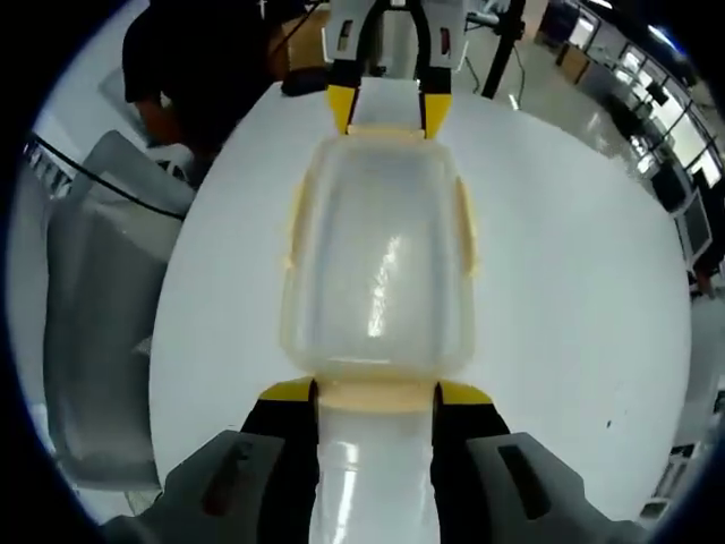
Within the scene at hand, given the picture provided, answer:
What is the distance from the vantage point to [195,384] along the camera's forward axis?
0.173 meters

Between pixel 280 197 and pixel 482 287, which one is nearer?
pixel 482 287

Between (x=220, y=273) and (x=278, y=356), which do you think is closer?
(x=278, y=356)

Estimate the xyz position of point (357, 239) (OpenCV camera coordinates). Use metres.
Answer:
(-0.014, -0.032, 0.210)

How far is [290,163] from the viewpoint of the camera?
241 mm

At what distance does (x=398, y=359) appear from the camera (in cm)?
18.1

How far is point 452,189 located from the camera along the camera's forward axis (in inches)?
8.95

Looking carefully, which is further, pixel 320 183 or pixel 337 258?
pixel 320 183

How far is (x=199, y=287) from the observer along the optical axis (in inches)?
7.91

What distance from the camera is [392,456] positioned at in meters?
0.161

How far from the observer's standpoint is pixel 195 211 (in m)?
0.227

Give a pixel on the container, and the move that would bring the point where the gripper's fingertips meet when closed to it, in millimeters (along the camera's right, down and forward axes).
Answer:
(380, 266), offset (-5, -63, 78)

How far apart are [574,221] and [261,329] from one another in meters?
0.383

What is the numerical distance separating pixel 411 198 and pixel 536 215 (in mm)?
151

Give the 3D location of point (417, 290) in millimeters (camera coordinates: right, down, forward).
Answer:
(37, 12, 199)

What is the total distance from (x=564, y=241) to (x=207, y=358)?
0.407 metres

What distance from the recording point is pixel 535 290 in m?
0.201

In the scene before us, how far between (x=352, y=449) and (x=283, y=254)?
0.602ft
